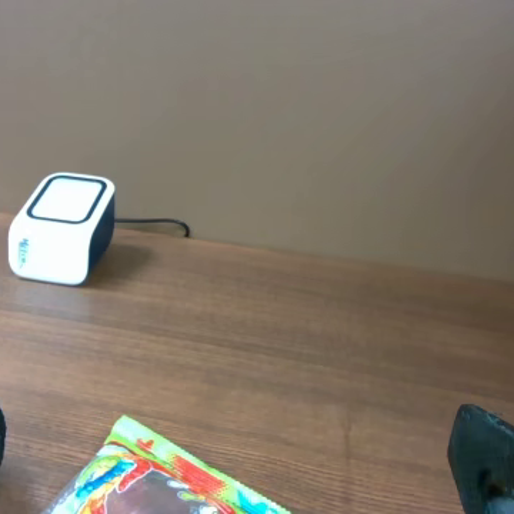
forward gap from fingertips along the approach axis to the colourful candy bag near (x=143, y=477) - 10.6 centimetres.
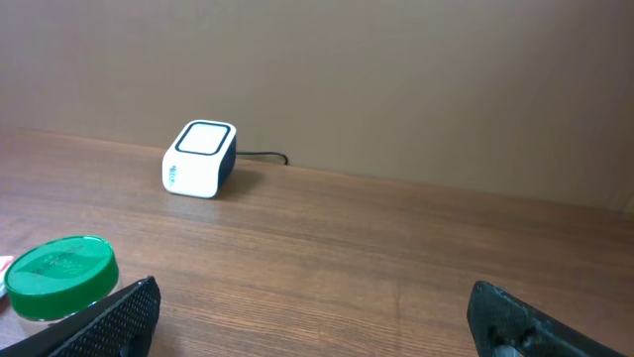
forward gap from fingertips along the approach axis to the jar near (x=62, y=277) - 10.0 centimetres.
